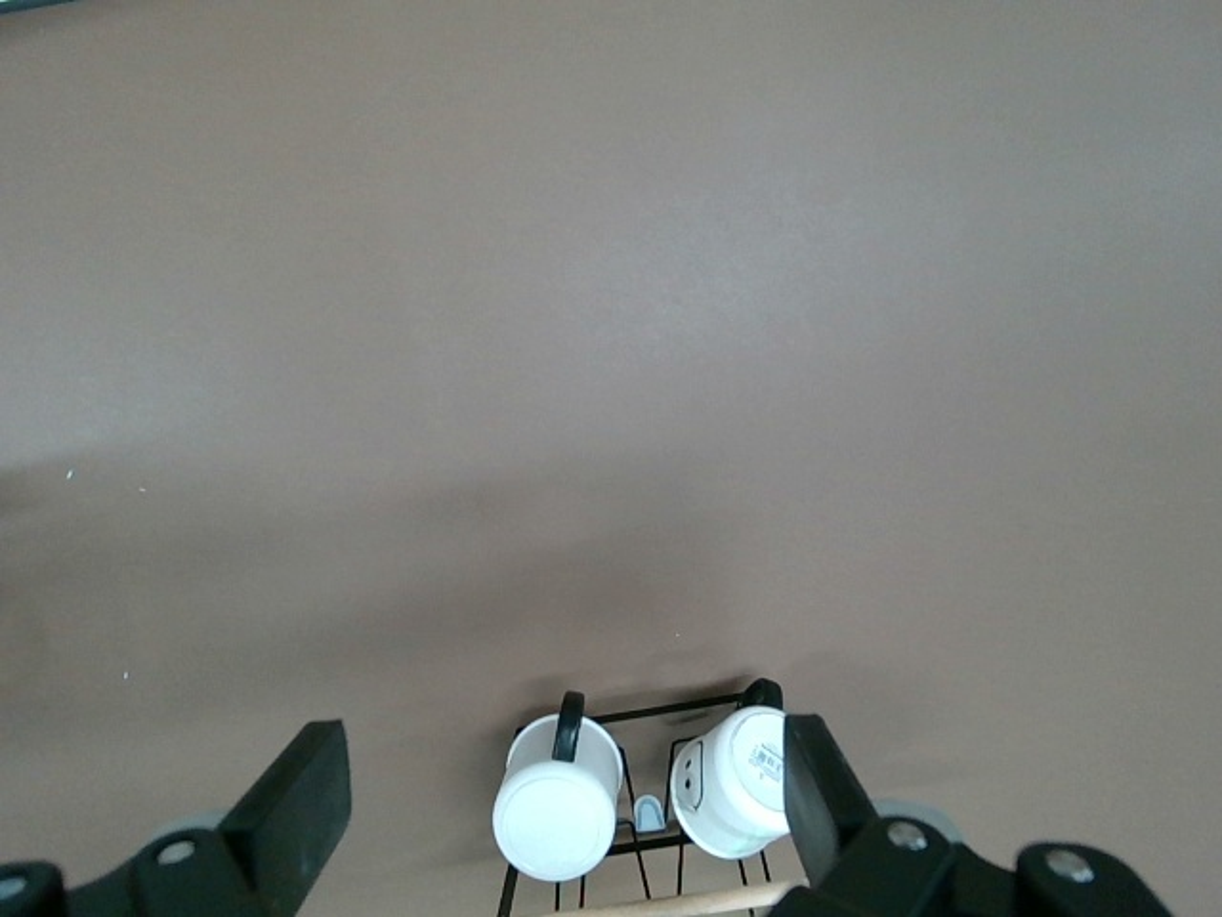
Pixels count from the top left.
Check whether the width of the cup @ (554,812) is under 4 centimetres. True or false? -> false
